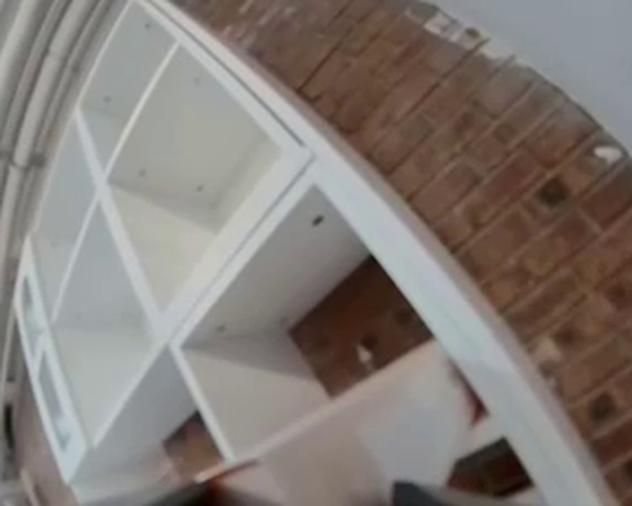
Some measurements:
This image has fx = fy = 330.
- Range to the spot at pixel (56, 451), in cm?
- Around 62.0 cm.
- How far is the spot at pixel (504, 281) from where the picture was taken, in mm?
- Estimated at 465 mm.
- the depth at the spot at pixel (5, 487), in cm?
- It's 181.6 cm away.
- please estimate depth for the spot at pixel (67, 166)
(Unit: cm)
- It's 71.6 cm away.
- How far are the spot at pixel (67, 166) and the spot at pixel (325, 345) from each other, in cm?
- Somewhere around 75.7 cm.
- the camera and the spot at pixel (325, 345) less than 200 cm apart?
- Yep
